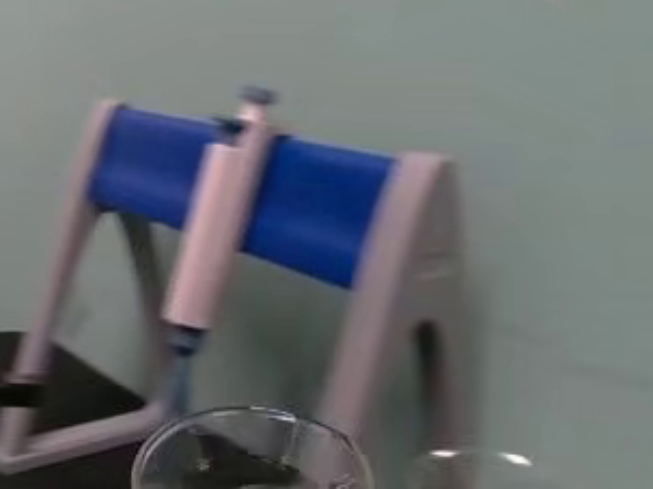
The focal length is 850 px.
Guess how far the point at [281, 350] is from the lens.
~623mm.
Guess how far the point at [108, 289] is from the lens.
~789mm.
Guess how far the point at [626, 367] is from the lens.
~444mm.
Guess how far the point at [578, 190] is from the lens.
~454mm.
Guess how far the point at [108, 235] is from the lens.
~783mm.
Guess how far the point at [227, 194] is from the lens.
~459mm.
